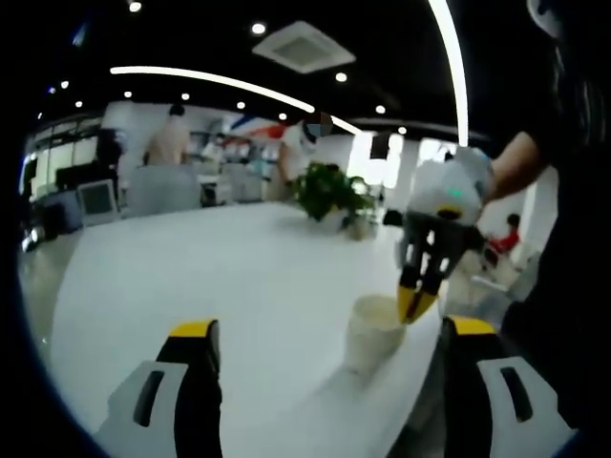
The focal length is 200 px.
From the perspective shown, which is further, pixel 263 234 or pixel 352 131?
pixel 352 131

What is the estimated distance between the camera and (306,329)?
336mm

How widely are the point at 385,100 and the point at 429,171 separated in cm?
444.5

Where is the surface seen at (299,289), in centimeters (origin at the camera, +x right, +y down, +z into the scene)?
(-6.3, 12.8, 45.8)

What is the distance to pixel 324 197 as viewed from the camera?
825 millimetres

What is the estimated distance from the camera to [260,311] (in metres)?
0.358

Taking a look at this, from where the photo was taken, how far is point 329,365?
264 millimetres

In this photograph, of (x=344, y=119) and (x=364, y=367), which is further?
(x=344, y=119)

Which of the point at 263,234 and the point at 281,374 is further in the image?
the point at 263,234

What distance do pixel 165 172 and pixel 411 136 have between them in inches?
209.50

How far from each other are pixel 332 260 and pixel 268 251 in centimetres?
20.6

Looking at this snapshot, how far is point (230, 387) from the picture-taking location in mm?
188

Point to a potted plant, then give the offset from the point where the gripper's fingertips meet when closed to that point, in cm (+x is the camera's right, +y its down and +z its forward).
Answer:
(329,194), offset (1.6, -21.4, 69.5)

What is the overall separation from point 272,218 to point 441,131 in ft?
15.916

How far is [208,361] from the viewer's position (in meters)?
0.063

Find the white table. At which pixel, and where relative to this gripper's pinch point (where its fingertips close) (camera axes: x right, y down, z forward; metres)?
[210,277], offset (-0.276, 0.052, 0.299)

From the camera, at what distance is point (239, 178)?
8.453ft

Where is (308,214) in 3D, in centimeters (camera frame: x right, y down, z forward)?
(-7.6, -8.7, 87.5)

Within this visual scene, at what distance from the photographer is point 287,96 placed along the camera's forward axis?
3382 mm
